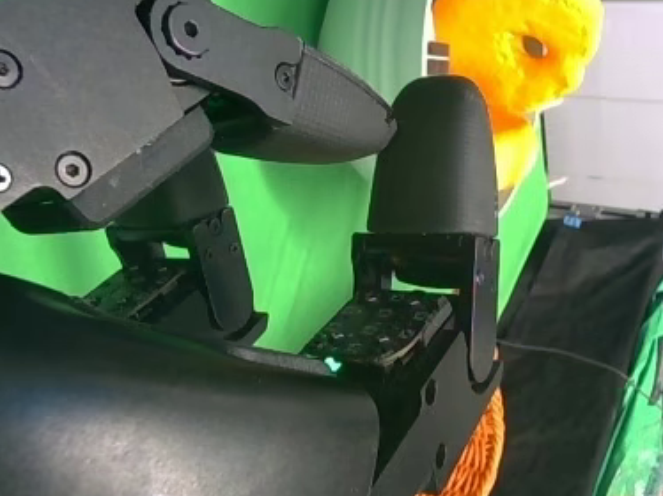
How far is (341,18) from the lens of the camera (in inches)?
14.09

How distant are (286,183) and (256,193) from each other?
28mm

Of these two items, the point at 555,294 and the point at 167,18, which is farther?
the point at 555,294

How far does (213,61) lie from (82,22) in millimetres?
24

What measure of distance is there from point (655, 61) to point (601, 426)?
69.51 inches

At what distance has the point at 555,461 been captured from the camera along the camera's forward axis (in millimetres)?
975

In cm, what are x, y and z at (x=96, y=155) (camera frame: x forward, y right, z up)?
(10.3, -3.4, 1.4)

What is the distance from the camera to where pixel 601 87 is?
8.140ft

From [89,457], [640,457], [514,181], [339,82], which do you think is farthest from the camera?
[640,457]

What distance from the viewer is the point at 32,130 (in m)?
0.095

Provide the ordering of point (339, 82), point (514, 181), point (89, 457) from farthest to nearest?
1. point (514, 181)
2. point (339, 82)
3. point (89, 457)

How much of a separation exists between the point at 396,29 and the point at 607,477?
0.857m

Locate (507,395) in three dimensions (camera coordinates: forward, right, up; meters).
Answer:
(1.068, 0.278, -0.234)

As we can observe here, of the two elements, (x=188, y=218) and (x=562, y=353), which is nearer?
(x=188, y=218)

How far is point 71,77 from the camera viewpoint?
9.9 centimetres

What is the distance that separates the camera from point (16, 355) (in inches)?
2.77

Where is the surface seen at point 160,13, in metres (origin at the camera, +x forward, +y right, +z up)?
(0.110, -0.027, 0.037)

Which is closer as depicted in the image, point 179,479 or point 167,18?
point 179,479

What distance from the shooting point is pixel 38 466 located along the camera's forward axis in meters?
0.068

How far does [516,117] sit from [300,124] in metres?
0.330

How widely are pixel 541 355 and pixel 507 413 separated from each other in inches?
4.56

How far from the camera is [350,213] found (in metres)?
0.457

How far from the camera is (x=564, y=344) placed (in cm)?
109.3
